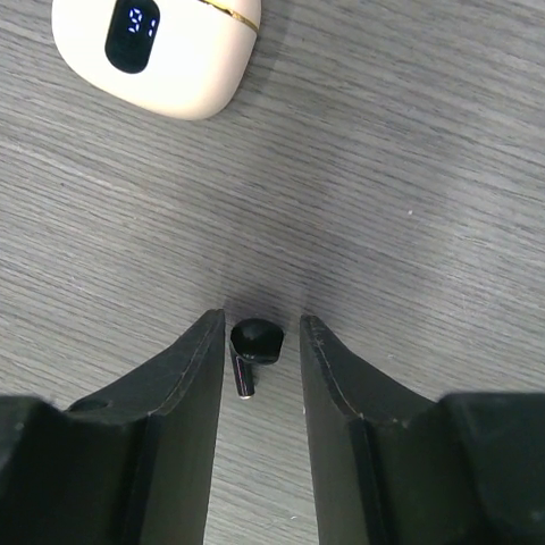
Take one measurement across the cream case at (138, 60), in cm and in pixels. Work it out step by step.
Physical size ≈ 5.0 cm
Opposite edges: (64, 60), (249, 60)
Size in the image = 249 − 64 = 185 px
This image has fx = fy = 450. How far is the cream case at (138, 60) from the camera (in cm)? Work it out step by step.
Distance = focal length × physical size / size in the image = 450 × 5.0 / 185 = 12.2 cm
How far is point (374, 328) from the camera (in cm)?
14.8
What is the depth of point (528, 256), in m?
0.14
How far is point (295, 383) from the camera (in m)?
0.16
